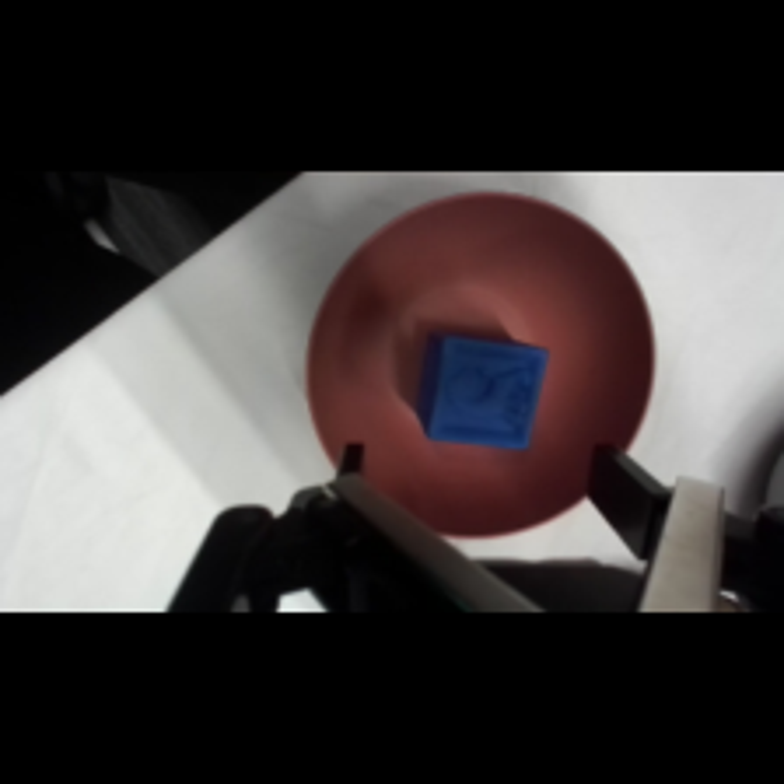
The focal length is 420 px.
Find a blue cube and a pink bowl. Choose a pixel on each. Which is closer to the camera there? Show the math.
Blue cube: at (484, 390), depth ~ 21.7 cm
Pink bowl: at (369, 316), depth ~ 24.2 cm
Compare the depths: 21.7 < 24.2
Closer to the camera: blue cube
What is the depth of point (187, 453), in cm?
27.0
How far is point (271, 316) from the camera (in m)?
0.26
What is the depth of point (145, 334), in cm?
25.5
